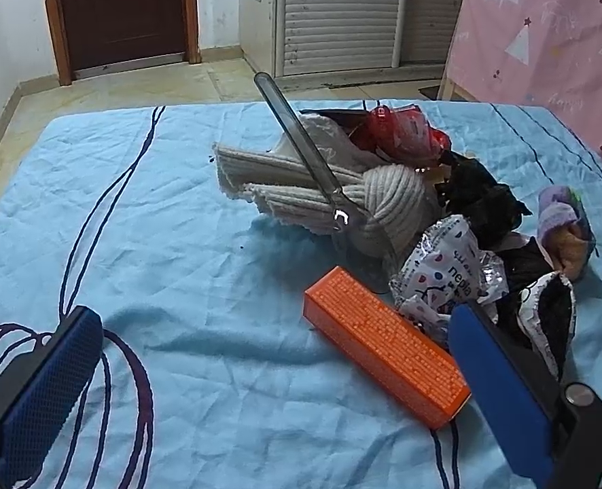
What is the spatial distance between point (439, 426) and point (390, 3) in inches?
89.14

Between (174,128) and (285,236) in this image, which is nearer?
(285,236)

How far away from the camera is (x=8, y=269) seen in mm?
222

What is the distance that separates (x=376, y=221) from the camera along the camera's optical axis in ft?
0.726

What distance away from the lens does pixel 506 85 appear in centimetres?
144.2

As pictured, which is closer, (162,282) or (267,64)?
(162,282)

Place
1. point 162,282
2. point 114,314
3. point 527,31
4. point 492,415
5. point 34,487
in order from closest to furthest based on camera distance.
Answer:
point 492,415, point 34,487, point 114,314, point 162,282, point 527,31

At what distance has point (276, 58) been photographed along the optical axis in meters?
1.952

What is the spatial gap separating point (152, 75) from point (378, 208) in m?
2.396

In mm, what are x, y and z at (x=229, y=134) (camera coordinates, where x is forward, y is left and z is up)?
(350, 62, 95)

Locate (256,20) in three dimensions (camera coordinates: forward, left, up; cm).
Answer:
(200.4, 22.9, 120.0)

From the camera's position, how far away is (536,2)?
1.201 m

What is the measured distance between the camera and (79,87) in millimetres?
2085

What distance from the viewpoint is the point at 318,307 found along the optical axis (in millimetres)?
199

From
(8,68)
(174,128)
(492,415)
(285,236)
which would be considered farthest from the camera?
(8,68)

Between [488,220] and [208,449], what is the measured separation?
0.602 feet

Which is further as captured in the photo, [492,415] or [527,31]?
[527,31]

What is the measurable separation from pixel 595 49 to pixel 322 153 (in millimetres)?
1448

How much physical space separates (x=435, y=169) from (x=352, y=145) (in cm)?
5.3

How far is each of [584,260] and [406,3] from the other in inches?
89.46

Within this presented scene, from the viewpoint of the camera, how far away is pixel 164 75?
7.229 ft

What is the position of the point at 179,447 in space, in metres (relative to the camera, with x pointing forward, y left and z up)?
(0.164, 0.051, -0.091)

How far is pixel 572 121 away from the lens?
1.224 m
